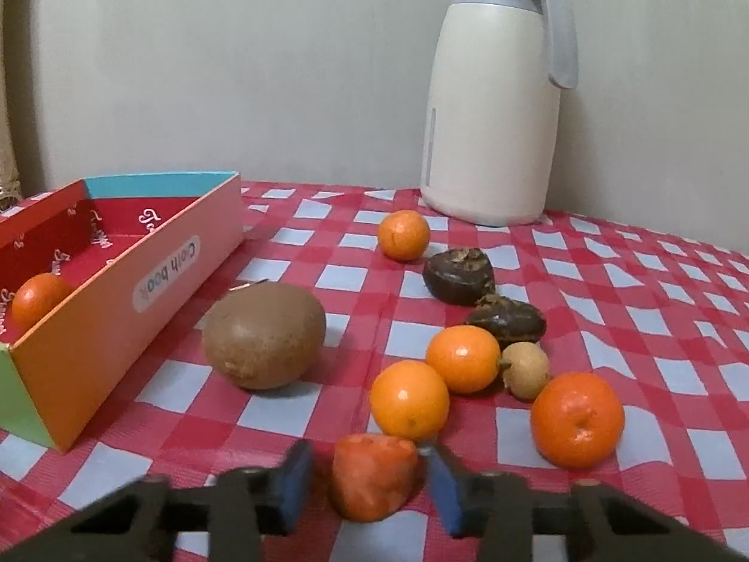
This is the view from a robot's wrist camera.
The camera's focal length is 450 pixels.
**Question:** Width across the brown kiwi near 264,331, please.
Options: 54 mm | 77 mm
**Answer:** 54 mm

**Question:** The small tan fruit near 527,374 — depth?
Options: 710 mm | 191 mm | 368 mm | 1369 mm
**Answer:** 191 mm

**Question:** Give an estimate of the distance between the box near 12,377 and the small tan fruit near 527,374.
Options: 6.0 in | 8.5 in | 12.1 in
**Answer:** 8.5 in

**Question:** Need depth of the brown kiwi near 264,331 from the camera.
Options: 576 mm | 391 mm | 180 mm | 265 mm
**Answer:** 180 mm

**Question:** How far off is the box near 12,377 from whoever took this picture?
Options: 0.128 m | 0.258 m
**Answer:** 0.128 m

